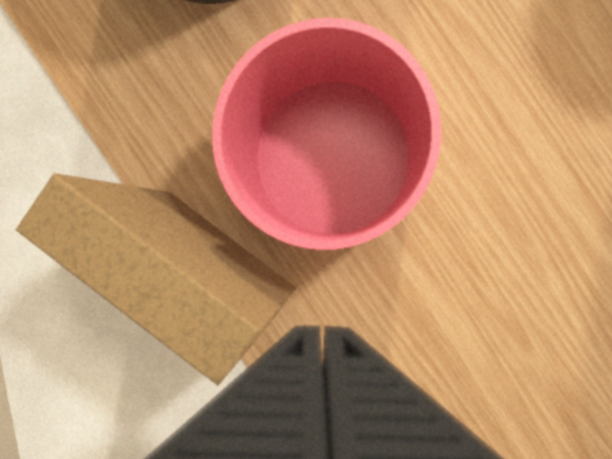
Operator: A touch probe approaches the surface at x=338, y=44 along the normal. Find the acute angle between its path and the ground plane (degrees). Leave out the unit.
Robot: 0
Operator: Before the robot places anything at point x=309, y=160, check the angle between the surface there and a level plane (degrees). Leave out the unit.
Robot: 0
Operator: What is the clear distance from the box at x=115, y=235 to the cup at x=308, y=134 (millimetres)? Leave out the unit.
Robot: 20
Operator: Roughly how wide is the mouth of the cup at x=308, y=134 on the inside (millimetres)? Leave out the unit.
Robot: 71
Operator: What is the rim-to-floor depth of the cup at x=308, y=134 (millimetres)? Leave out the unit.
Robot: 68
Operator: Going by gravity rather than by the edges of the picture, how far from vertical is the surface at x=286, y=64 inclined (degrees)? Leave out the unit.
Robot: 0
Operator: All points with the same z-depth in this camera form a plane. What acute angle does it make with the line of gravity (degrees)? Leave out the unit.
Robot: 85
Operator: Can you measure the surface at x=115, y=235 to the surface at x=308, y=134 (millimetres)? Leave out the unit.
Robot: 121
